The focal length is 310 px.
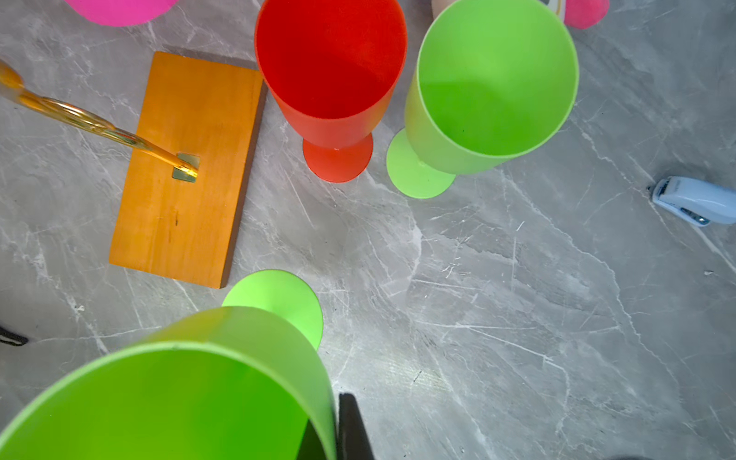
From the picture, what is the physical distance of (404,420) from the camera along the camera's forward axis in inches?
12.62

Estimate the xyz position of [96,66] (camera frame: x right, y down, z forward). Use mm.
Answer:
(-305, -173, 319)

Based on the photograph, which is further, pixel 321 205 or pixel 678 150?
pixel 678 150

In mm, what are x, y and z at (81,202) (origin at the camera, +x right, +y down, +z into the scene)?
(-317, -29, 311)

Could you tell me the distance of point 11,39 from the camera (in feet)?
1.032

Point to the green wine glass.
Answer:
(170, 420)

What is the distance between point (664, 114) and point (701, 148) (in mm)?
48

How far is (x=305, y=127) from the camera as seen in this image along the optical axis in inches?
6.92

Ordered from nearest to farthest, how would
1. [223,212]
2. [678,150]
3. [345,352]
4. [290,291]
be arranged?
[290,291] < [223,212] < [345,352] < [678,150]

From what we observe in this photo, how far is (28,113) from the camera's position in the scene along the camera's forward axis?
0.312m

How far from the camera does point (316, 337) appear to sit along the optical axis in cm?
22.2

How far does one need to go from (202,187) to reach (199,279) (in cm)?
8.6

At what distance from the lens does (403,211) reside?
0.331 m

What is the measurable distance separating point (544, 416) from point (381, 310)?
188 millimetres

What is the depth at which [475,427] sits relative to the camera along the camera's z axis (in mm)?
325

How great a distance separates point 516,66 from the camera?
8.27 inches

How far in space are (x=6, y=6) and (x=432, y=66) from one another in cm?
49.1

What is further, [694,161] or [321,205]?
[694,161]
